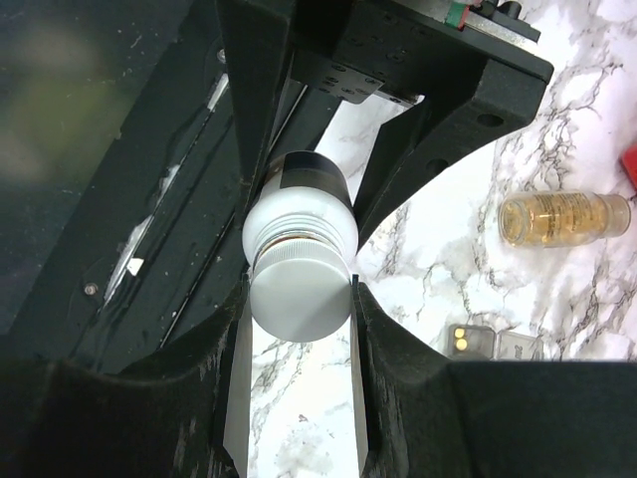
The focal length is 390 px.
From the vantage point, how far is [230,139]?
0.353m

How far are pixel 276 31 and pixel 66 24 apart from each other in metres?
0.348

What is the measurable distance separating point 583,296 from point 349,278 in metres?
0.337

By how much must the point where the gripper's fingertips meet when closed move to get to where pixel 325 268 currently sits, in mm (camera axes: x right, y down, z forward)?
(8, -10, -15)

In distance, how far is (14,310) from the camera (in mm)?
338

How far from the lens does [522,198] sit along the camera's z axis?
332 millimetres

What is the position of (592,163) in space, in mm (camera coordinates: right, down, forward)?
(262, -75, 373)

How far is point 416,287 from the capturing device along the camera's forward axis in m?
0.362

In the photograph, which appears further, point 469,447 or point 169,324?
point 169,324

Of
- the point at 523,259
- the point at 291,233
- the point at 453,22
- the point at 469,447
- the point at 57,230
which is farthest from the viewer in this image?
the point at 523,259

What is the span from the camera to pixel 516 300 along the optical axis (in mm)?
367

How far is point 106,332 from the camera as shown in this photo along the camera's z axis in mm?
345

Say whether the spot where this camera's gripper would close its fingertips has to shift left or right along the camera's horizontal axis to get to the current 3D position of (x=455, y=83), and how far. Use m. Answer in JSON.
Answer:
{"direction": "right", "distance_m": 0.049}

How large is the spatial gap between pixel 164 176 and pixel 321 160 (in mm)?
210

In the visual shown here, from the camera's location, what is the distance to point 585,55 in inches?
14.72

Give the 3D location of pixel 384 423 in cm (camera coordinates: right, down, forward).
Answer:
(1.1, 3.0, 6.5)

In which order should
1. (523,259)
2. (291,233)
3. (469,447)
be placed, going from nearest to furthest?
1. (469,447)
2. (291,233)
3. (523,259)

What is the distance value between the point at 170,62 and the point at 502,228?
33.8 cm

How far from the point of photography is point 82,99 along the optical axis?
0.344 meters

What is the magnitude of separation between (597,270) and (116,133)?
1.529 ft

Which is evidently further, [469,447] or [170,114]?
[170,114]

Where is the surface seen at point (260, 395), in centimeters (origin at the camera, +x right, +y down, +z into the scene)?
(-5.5, 14.0, 35.2)

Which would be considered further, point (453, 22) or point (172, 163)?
point (172, 163)

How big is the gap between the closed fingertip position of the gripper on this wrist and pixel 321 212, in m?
0.033

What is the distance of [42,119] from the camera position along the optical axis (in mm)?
342

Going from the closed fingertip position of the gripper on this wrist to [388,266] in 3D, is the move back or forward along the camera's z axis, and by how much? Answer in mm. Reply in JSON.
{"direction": "forward", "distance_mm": 212}

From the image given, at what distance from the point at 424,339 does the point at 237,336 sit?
295 millimetres
